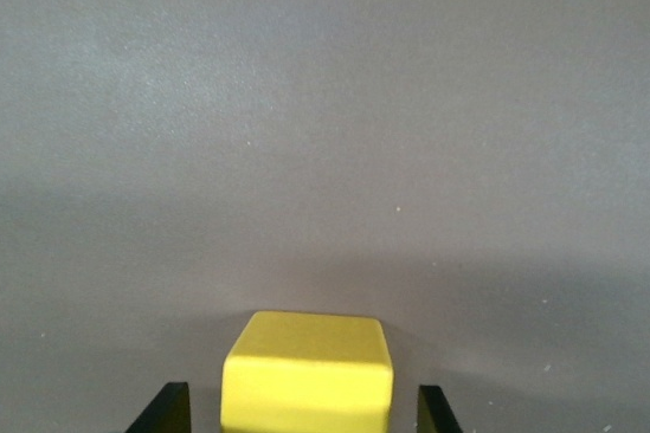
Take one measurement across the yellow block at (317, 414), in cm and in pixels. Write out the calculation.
True size ~ 5.1 cm
Edge pixels: (221, 408), (388, 419)
Size in the image = sqrt((388 - 221)**2 + (419 - 408)**2) = 167 px
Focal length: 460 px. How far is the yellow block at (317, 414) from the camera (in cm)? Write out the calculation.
Distance from the camera = focal length * true size / size in the image = 460 * 5.1 / 167 = 14.0 cm
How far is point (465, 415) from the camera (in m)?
0.184
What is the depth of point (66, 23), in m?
0.171
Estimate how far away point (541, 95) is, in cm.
16.8
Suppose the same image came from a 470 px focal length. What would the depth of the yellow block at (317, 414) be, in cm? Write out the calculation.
Distance from the camera = focal length * true size / size in the image = 470 * 5.1 / 167 = 14.4 cm
